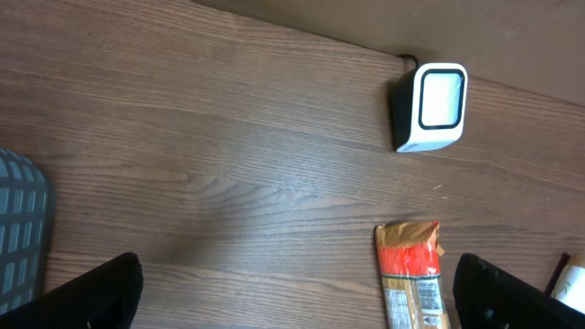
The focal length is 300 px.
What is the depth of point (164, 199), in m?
0.41
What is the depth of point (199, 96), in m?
0.43
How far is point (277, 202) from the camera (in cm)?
43.6
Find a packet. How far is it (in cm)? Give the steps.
Pixel: (409, 248)
Endpoints: (381, 278), (440, 274)
Size in pixels = √((440 − 381)² + (278 − 274)²) = 59 px
True size ≈ 8.2 cm
Distance from the camera = focal length × true size ÷ size in pixels = 300 × 8.2 ÷ 59 = 41.7 cm
